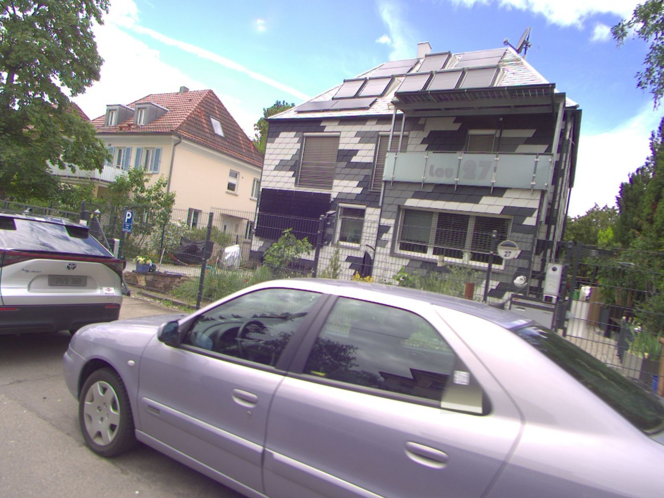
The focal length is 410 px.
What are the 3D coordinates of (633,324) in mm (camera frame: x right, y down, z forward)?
(5670, 1372, 8013)

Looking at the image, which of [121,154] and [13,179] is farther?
[121,154]

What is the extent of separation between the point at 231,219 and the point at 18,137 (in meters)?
12.7

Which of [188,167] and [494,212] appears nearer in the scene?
[494,212]

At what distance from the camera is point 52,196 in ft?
56.0

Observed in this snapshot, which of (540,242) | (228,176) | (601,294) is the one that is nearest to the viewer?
(601,294)

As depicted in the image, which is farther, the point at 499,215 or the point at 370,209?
the point at 370,209

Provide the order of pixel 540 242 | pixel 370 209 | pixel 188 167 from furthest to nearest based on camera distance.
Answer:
pixel 188 167, pixel 370 209, pixel 540 242

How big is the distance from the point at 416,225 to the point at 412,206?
0.62 meters

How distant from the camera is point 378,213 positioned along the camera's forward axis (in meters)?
15.6

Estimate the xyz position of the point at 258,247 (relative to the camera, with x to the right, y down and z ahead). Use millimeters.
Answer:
(-3289, -61, 18216)

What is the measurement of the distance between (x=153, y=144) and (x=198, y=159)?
8.18ft

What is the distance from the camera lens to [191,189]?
23587 millimetres

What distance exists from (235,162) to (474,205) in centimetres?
1746

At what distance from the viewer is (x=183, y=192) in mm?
23046

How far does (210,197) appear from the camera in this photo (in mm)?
24870

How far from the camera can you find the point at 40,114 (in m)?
15.6

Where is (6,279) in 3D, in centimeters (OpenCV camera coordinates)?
(-327, 29, 394)

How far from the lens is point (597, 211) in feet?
115

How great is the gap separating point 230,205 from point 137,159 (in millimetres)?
6059

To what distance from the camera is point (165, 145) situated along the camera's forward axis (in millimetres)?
22313

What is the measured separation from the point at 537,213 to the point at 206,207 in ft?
61.2

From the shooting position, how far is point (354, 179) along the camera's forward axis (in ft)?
53.0
